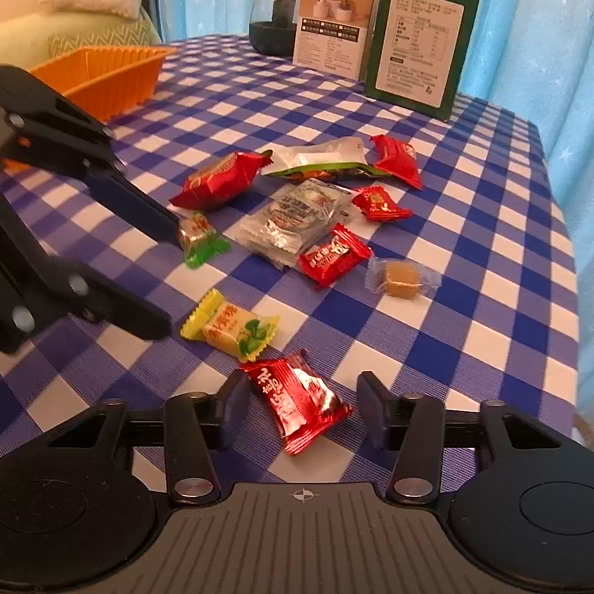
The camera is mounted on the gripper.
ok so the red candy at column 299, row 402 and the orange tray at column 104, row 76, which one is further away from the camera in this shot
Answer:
The orange tray.
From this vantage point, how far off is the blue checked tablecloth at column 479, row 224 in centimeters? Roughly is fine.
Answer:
~29 cm.
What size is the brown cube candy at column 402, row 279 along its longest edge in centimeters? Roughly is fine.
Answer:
~5 cm.
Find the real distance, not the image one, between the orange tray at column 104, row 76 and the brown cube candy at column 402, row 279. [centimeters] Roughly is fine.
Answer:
~36 cm.
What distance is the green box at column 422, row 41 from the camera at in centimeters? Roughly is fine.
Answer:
~39 cm.
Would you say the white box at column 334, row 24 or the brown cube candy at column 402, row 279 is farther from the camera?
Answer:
The white box.
